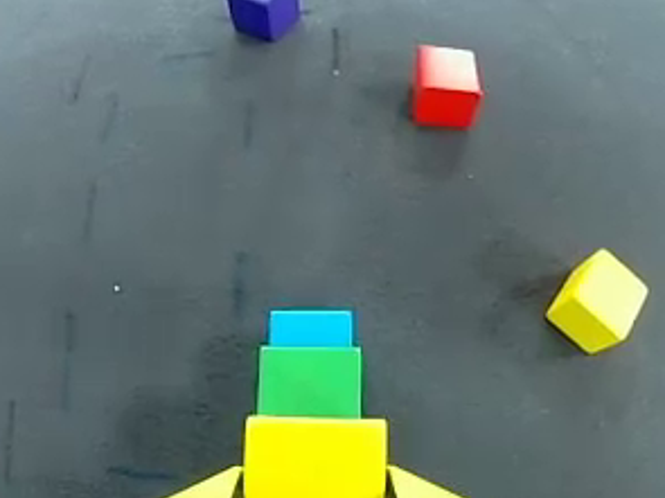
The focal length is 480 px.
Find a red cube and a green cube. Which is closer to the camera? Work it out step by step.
Red cube: pixel (449, 82), depth ≈ 20.7 cm
Green cube: pixel (314, 384), depth ≈ 13.8 cm
Compare the depths: 13.8 < 20.7
Answer: green cube
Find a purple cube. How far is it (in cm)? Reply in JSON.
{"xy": [262, 1], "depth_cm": 22.9}
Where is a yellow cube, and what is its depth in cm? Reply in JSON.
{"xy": [598, 300], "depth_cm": 17.1}
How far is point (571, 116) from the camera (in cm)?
23.5
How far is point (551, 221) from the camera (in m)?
0.215
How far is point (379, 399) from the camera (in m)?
0.194
